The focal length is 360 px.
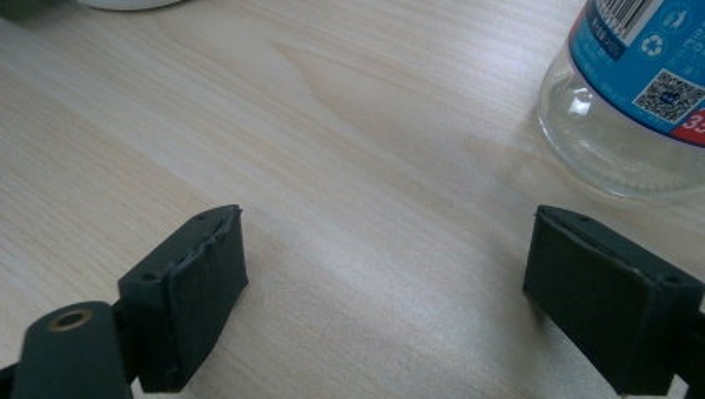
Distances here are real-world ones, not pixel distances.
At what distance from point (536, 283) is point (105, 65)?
6.85 inches

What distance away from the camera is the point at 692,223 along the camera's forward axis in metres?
0.11

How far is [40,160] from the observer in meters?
0.12

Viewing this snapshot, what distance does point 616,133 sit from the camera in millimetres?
98

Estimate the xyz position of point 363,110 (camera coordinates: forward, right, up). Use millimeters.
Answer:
(135, 4, 33)

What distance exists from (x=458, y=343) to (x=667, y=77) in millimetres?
80

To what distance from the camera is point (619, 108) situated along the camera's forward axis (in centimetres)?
9.2

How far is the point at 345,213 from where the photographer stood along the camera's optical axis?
4.53 inches

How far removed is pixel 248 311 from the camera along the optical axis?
101mm

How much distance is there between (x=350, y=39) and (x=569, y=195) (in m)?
0.10

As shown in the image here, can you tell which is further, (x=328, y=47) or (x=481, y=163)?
(x=328, y=47)

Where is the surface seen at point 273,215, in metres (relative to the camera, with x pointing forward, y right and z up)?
(0.115, -0.025, -0.005)

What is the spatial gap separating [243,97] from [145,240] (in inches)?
2.46

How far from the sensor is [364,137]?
0.13m

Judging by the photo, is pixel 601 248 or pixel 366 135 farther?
pixel 366 135

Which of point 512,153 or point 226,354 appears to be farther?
point 512,153

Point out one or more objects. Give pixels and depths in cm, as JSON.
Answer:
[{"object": "bottle", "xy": [624, 100], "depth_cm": 9.0}]

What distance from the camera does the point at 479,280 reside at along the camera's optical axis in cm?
10.5
